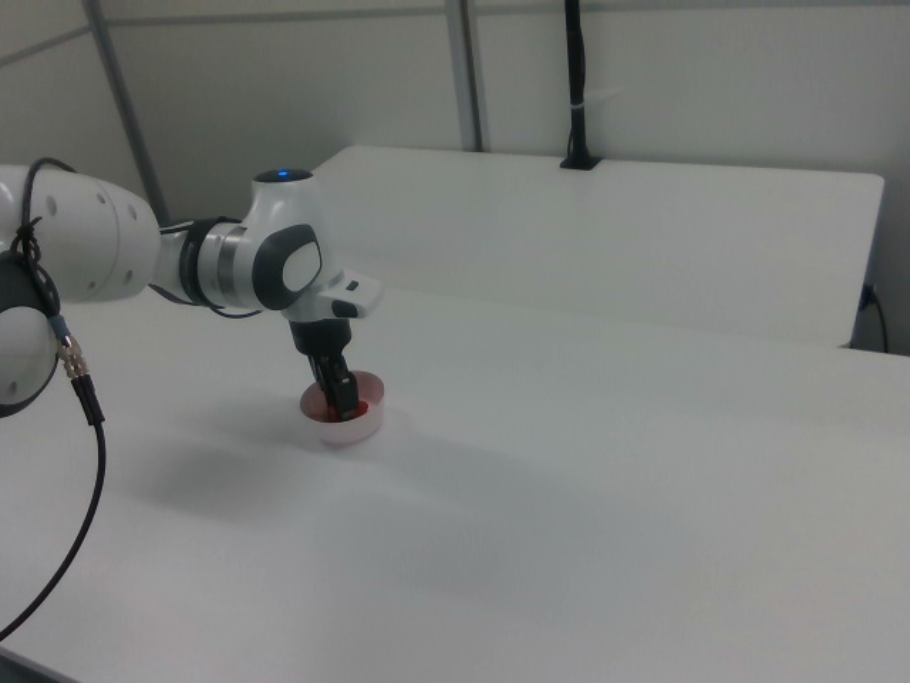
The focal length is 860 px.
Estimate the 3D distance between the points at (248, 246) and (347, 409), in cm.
28.3
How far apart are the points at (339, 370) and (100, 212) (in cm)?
44.6
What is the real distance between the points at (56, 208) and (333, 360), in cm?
47.7
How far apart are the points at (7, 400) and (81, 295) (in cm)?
15.3
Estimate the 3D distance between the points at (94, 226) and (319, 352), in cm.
42.6
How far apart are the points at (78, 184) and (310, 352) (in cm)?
43.3
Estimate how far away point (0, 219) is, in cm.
63.3
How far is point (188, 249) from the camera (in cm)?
95.7
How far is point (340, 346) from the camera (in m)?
1.097
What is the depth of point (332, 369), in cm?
109.9
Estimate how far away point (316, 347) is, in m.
1.085
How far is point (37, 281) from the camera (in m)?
0.615
